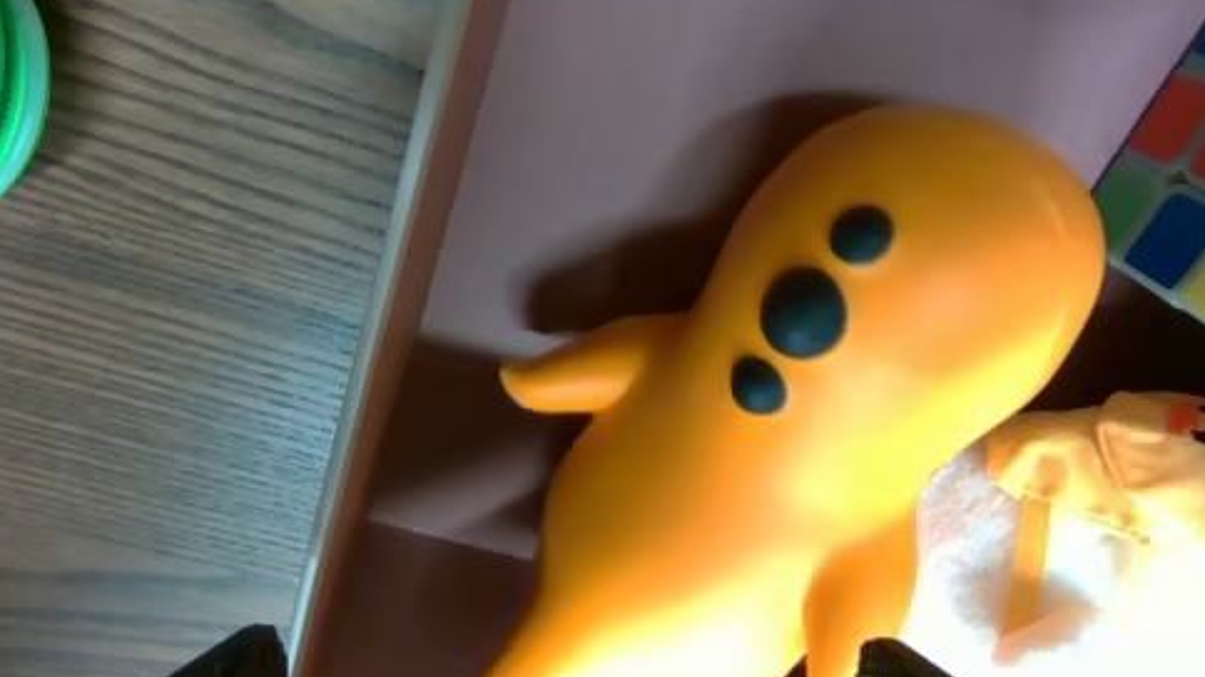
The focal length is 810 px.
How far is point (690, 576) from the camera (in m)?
0.14
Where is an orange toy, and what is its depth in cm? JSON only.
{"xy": [880, 327], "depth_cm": 12.5}
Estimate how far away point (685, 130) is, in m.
0.17
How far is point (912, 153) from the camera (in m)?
0.12
